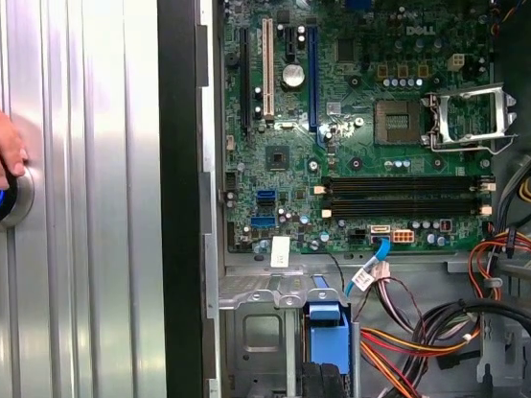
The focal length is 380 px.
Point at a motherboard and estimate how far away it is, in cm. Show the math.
Location: (335, 168)
Edge pixels: (225, 126), (494, 126)
Apparent span = 494 - 225 = 269 px
Real span ≈ 23.9 cm
Depth = focal length · real span / apparent span = 380 · 23.9 / 269 = 33.8 cm
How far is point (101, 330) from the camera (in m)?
0.367
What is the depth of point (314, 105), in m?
0.341
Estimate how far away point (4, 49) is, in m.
0.359
